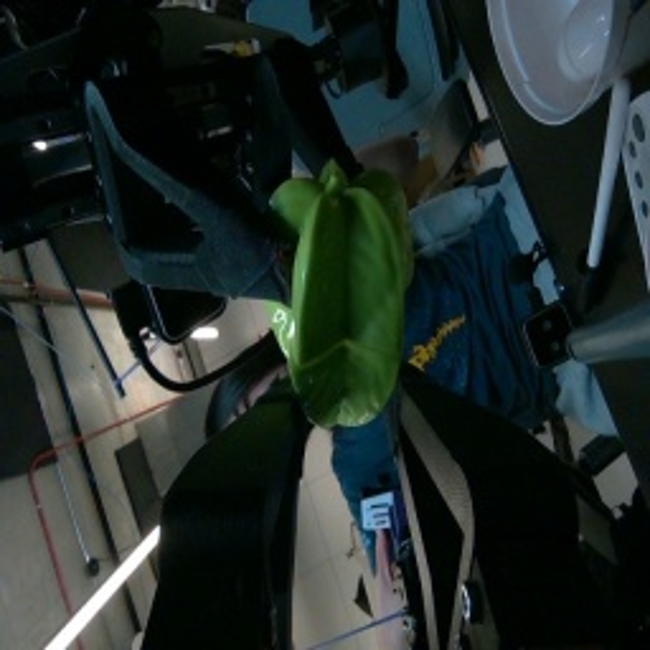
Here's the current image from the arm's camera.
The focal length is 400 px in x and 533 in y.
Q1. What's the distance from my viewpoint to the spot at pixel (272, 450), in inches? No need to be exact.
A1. approx. 3 inches

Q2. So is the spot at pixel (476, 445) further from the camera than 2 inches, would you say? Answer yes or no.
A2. yes

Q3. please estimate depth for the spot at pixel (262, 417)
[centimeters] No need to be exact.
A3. approx. 10 centimeters

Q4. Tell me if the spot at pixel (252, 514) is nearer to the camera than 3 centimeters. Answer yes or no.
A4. no

